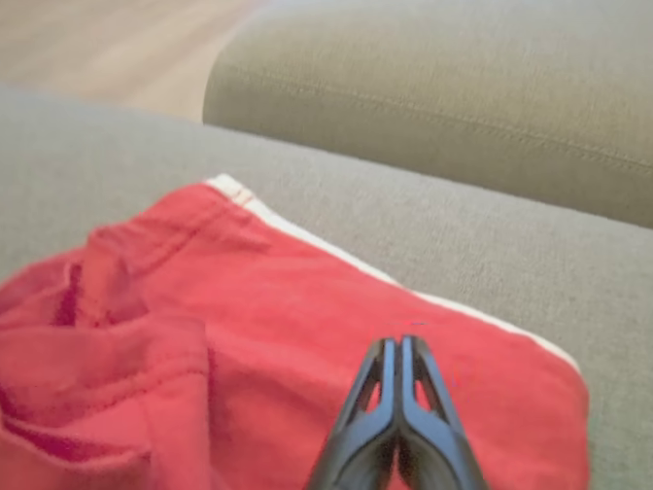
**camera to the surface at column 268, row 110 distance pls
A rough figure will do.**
0.49m

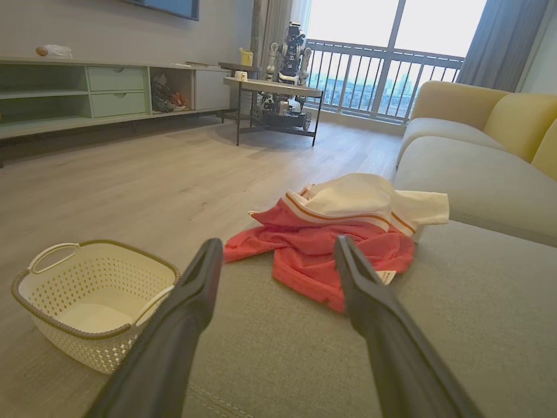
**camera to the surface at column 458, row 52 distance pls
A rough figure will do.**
3.31m

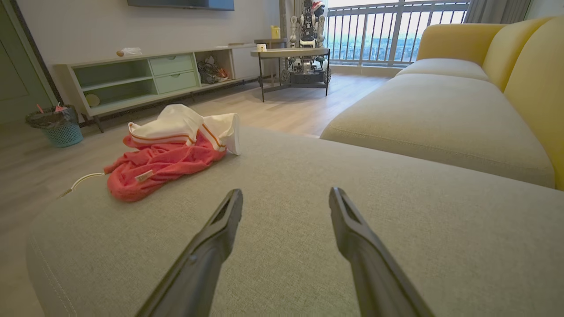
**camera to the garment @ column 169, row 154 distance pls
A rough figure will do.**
0.36m

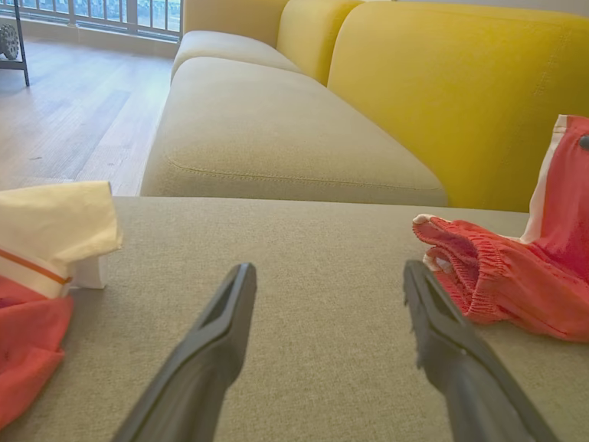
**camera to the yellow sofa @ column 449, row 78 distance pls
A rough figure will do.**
0.82m

